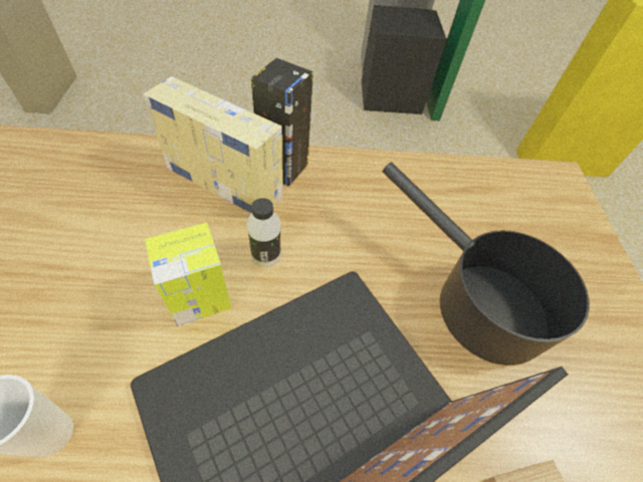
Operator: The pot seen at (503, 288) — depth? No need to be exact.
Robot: 61 cm.
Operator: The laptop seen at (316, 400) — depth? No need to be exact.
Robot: 49 cm.
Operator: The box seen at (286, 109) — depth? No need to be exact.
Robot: 59 cm.
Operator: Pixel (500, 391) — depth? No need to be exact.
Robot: 37 cm.
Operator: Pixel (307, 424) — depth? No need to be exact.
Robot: 47 cm.
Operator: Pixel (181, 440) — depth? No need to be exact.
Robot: 45 cm.
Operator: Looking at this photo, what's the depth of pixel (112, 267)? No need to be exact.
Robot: 59 cm.
